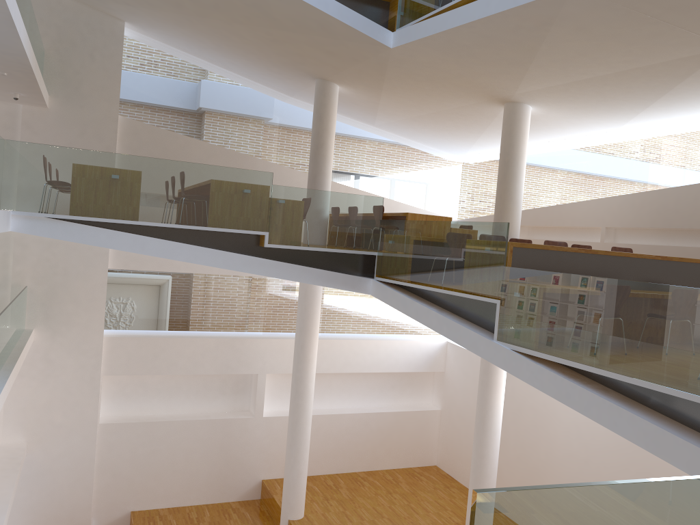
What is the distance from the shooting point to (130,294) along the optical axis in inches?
460

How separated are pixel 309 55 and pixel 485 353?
582 cm

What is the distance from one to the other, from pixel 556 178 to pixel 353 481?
754 cm

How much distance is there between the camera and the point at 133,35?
11.4 metres

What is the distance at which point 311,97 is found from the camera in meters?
12.2

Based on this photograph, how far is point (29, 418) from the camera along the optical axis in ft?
35.5

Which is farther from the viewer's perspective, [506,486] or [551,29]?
[506,486]

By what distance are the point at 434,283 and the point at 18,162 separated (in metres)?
4.88

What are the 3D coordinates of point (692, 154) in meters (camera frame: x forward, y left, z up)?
(8.85, -5.01, 1.57)

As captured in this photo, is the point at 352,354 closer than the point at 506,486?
No

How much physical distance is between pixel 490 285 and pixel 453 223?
0.97 metres

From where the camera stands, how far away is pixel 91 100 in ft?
35.6

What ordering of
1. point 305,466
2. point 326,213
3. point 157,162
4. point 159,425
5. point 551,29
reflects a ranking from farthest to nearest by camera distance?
point 159,425 > point 305,466 > point 326,213 > point 157,162 > point 551,29

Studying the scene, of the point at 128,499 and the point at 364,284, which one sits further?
the point at 128,499

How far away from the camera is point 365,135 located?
13378 mm

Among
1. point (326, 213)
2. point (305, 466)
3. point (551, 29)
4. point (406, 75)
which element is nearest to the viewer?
point (551, 29)

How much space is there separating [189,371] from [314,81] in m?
6.08

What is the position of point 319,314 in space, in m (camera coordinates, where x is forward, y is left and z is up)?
(11.03, 0.55, -0.94)

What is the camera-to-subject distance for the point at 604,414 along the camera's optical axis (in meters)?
4.99

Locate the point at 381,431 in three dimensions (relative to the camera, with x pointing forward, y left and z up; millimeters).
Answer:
(13758, -706, -3824)

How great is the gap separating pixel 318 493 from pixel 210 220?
23.4 ft

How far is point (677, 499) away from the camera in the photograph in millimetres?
1970

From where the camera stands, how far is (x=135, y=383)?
1200 centimetres
